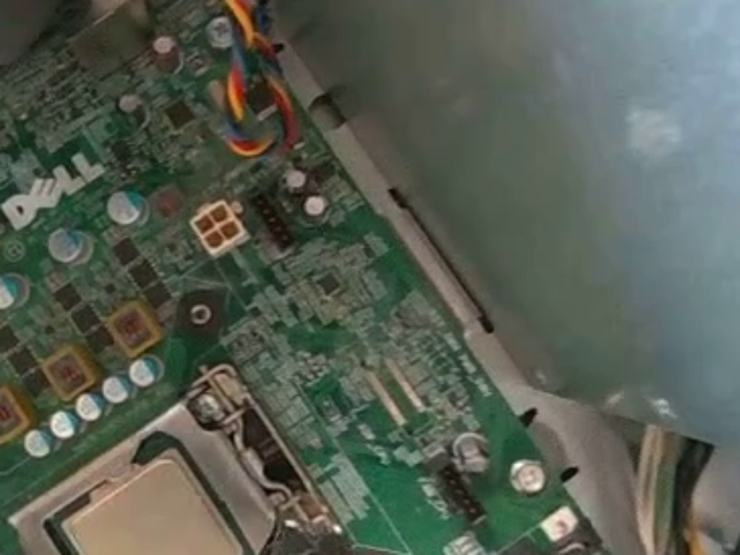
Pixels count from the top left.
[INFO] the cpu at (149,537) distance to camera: 18.6 cm
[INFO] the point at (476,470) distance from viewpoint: 19.2 cm
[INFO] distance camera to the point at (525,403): 21.5 cm
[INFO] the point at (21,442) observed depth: 19.0 cm
